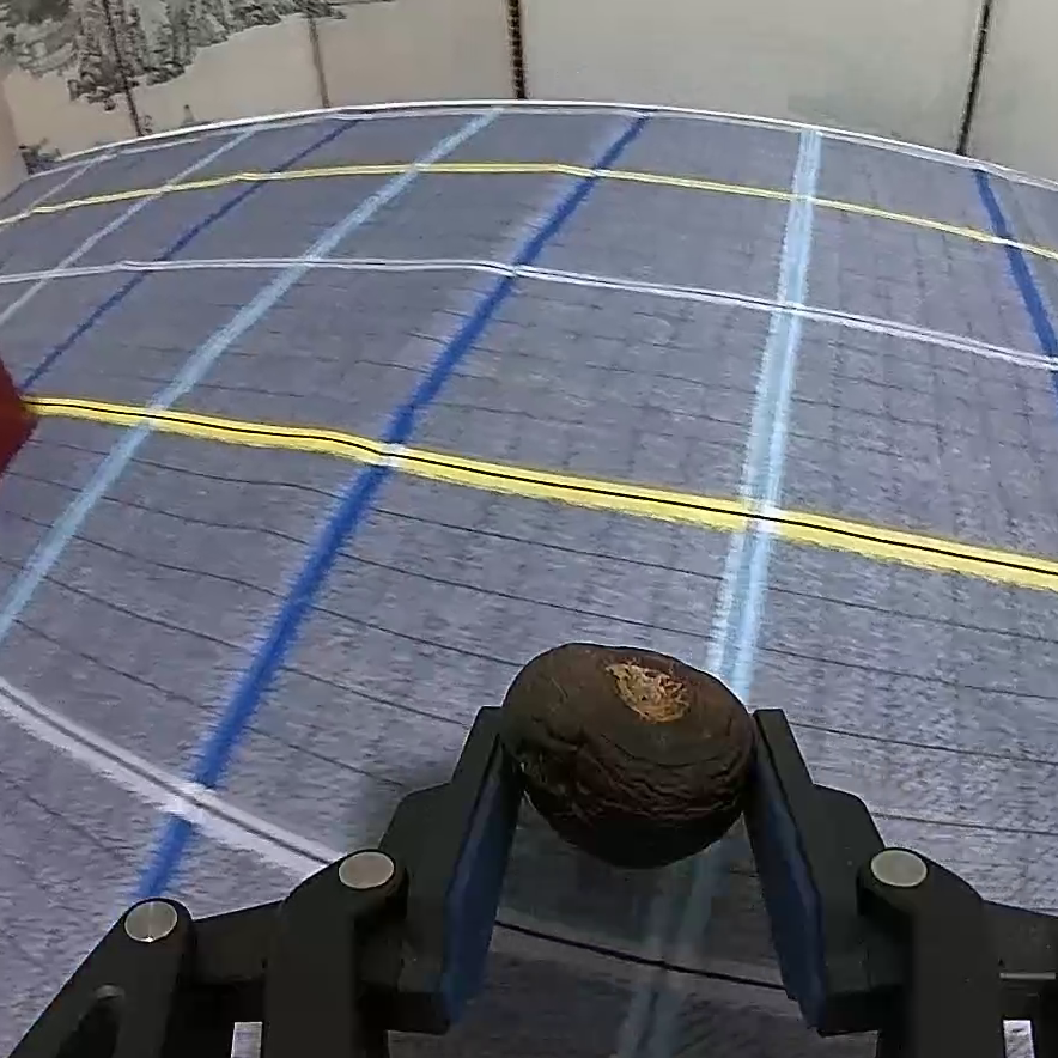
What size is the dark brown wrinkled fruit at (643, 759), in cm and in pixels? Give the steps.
Physical size ≈ 3.7 cm
Edge pixels: (502, 732), (746, 780)
Apparent size = √((746 - 502)² + (780 - 732)²) = 249 px
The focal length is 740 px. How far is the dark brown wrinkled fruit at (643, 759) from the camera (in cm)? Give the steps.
Distance = focal length × physical size / apparent size = 740 × 3.7 / 249 = 11.0 cm
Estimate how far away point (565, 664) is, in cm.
11.2
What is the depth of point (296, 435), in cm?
21.0
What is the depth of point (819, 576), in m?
0.174
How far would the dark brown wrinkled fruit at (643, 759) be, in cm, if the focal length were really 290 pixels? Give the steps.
Distance = focal length × physical size / apparent size = 290 × 3.7 / 249 = 4.3 cm
